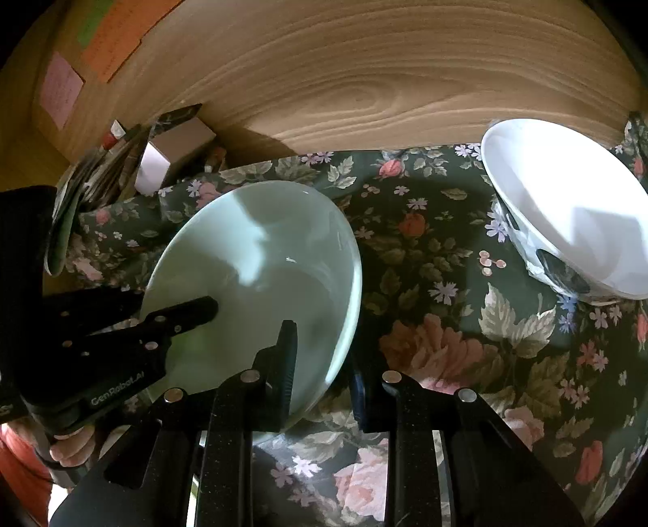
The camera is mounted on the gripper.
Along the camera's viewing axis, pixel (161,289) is 153 millimeters out.
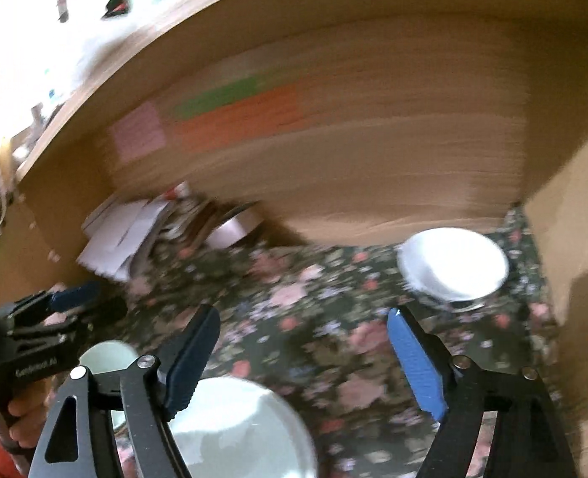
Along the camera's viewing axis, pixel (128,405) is 49 millimeters out.
